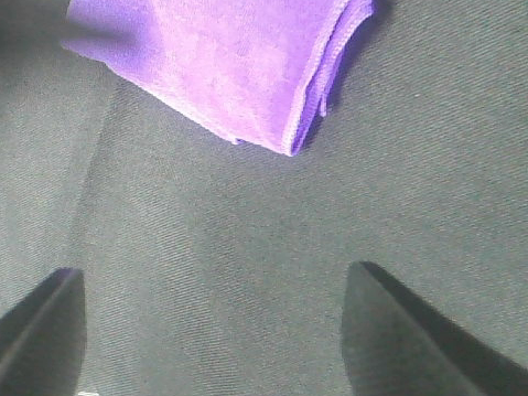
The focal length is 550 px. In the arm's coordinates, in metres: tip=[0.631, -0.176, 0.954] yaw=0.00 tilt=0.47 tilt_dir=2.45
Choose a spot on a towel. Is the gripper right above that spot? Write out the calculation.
Towel: at (236, 11)
Spot straight below the gripper: (334, 194)
Gap right in the image ≈ -0.056 m
Gap up in the image ≈ 0.103 m
Image right, in the arm's axes = (cos(yaw), sin(yaw)) = (cos(0.00), sin(0.00)) = (1.000, 0.000)
Image up, in the arm's axes = (-sin(yaw), cos(yaw)) = (0.000, 1.000)
Move = gap right × image right + gap up × image up = -0.056 × (1.000, 0.000) + 0.103 × (0.000, 1.000) = (-0.056, 0.103) m
Target = tip + move = (0.631, -0.176) + (-0.056, 0.103) = (0.575, -0.073) m
Distance to move = √((-0.056)² + 0.103²) = 0.117 m
Lined up (within 0.02 m)? 0.117 ≥ 0.02, so no
